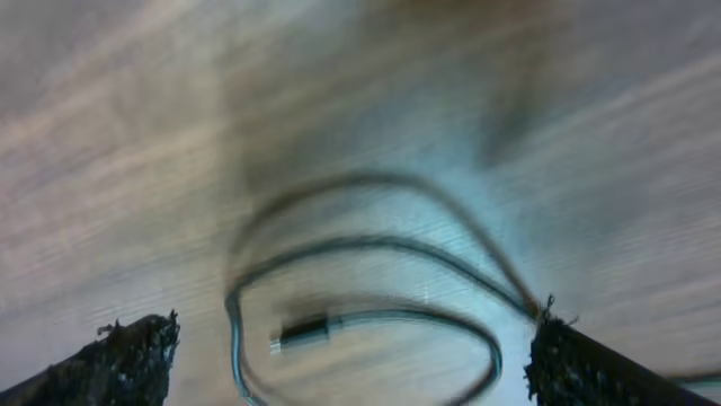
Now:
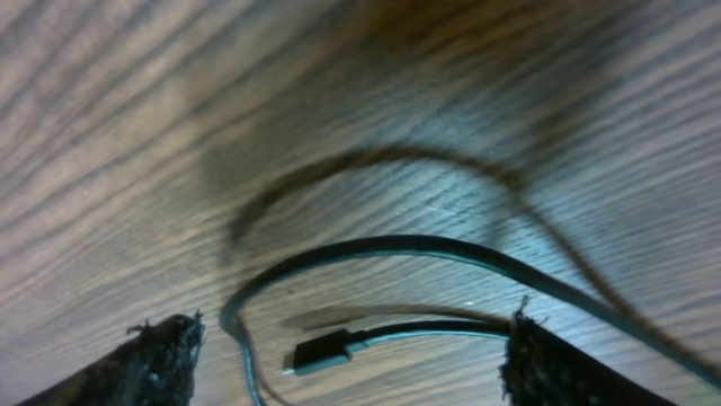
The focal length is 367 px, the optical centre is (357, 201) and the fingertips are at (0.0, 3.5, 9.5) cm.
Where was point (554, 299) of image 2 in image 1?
[490, 299]
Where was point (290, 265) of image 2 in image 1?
[292, 255]
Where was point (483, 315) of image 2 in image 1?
[438, 307]
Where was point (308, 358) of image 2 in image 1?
[294, 332]
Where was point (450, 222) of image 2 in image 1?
[418, 231]
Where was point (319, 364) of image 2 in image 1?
[303, 339]
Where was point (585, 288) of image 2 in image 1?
[511, 292]
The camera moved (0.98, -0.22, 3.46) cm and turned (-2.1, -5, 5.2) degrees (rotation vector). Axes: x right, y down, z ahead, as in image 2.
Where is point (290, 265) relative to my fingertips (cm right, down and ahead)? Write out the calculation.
In image 1: (292, 255)
Lens distortion: small
Corrected for the turn = (292, 255) rotated by (2.1, 5, -5.2) degrees = (329, 245)
Disparity in x = 329 − 290 = 39 px
Pixels from centre = 329 − 357 = -28 px
Depth = (focal length × move right − pixels from centre × move ahead) ÷ disparity = (367 × 0.98 − (-28) × 3.46) ÷ 39 = (359.66 − (-96.88)) ÷ 39 = 456.54 ÷ 39 = 11.7 cm
Right of the camera = (x − centre x) × depth ÷ focal length = (290 − 357) × 11.7 ÷ 367 = -2.1 cm
Down from the camera = (y − centre y) × depth ÷ focal length = (265 − 201) × 11.7 ÷ 367 = 2.0 cm
Offset = (right, down, depth) − fingertips = (-2.1, 2.0, 11.7) − (0.0, 3.5, 9.5) = (-2.1, -1.5, 2.2) cm
Between the fingers? no
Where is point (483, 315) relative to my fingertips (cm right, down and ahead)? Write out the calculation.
In image 1: (438, 307)
Lens distortion: small
Corrected for the turn = (438, 307) rotated by (2.1, 5, -5.2) degrees = (480, 286)
Disparity in y = 286 − 315 = -29 px
Pixels from centre = 286 − 201 = 85 px
Depth = (focal length × move down − pixels from centre × move ahead) ÷ disparity = (367 × (-0.22) − 85 × 3.46) ÷ (-29) = (-80.74 − 294.1) ÷ (-29) = -374.84 ÷ (-29) = 12.9 cm
Right of the camera = (x − centre x) × depth ÷ focal length = (483 − 357) × 12.9 ÷ 367 = 4.4 cm
Down from the camera = (y − centre y) × depth ÷ focal length = (315 − 201) × 12.9 ÷ 367 = 4.0 cm
Offset = (right, down, depth) − fingertips = (4.4, 4.0, 12.9) − (0.0, 3.5, 9.5) = (4.4, 0.5, 3.4) cm
Between the fingers? no
